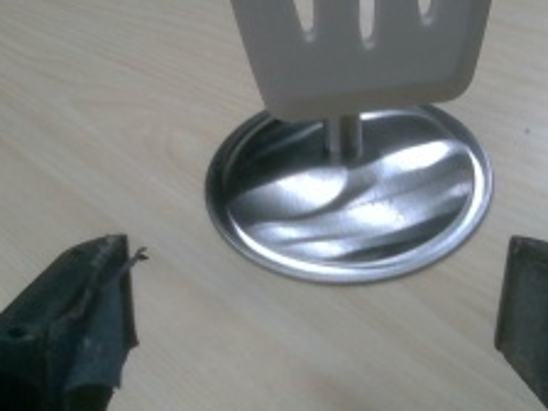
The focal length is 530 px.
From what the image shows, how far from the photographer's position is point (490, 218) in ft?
0.827

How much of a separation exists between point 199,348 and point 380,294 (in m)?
0.081

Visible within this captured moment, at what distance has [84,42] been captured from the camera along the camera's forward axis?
1.379ft

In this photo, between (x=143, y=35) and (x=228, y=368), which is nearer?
(x=228, y=368)

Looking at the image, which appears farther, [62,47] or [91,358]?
[62,47]

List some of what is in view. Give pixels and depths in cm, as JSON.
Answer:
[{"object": "spatula blade", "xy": [351, 20], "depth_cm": 14.4}]

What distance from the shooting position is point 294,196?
0.878ft

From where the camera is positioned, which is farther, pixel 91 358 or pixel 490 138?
pixel 490 138

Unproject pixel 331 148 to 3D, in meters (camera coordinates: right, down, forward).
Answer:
(0.030, -0.030, 0.281)

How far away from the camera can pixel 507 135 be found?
291mm

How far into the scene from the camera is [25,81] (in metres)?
0.389

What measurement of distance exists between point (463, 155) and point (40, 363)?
249mm

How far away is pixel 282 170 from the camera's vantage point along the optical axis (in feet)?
0.918

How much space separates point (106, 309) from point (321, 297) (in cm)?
15.8

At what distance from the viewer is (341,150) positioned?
0.917ft

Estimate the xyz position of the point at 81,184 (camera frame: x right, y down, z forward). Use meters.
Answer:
(-0.110, -0.012, 0.303)

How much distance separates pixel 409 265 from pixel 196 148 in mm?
144

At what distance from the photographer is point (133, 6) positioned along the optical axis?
0.456 metres
